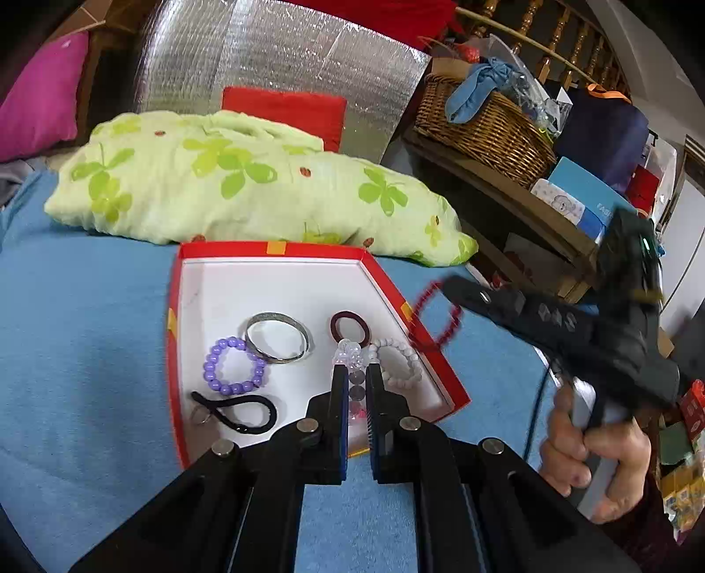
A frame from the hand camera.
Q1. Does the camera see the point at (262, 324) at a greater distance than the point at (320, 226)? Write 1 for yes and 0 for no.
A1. 0

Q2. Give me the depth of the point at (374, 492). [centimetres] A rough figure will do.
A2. approximately 18 centimeters

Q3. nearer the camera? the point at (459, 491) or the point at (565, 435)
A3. the point at (459, 491)

